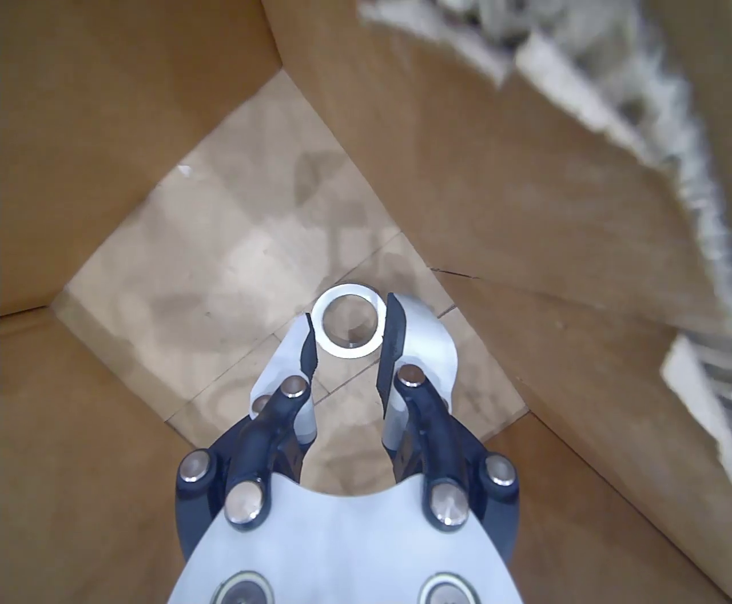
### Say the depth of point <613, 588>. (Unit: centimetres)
12.3 cm

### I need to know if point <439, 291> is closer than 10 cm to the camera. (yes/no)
no

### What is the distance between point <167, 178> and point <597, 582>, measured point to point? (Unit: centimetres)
33.2 cm

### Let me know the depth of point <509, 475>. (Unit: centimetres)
6.7 cm

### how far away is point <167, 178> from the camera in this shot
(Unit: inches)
6.5 in

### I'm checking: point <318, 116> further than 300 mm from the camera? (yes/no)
no

